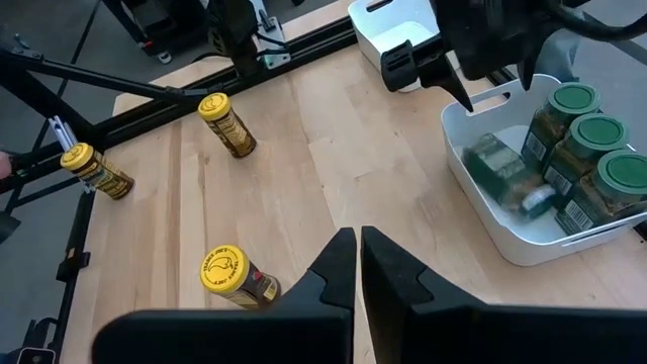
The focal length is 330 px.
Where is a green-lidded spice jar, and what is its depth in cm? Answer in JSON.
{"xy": [610, 191], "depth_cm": 26.8}
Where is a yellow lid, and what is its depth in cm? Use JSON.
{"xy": [225, 266], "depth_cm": 32.8}
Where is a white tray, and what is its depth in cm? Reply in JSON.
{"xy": [527, 248], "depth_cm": 30.6}
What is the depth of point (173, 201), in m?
0.55
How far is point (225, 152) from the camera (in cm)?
58.3
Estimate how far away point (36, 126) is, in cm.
261.0
